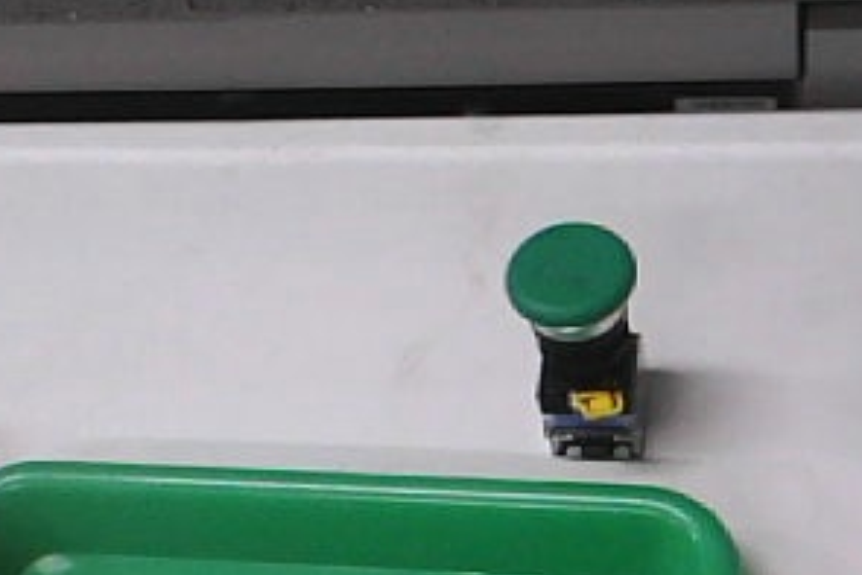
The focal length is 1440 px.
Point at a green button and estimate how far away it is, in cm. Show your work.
Pixel: (577, 269)
Endpoints: (506, 275), (635, 275)
Apparent size = 635 - 506 = 129 px
Real size: about 3.7 cm
Distance = focal length * real size / apparent size = 1440 * 3.7 / 129 = 41.3 cm
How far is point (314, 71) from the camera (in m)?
0.574
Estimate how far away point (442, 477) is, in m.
0.436
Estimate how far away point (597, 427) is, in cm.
44.7
